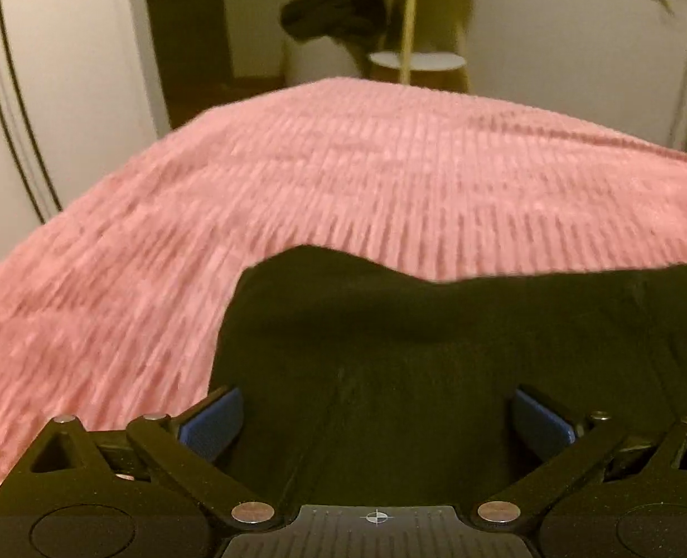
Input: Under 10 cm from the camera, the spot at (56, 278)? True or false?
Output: False.
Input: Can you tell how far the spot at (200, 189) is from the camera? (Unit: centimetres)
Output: 34.3 cm.
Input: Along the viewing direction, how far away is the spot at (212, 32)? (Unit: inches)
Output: 85.4 in.
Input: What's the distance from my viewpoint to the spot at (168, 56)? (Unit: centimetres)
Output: 236.2 cm.
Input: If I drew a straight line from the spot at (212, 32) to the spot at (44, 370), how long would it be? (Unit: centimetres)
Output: 259.7 cm.
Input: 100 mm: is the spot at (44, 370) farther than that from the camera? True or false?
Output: True.
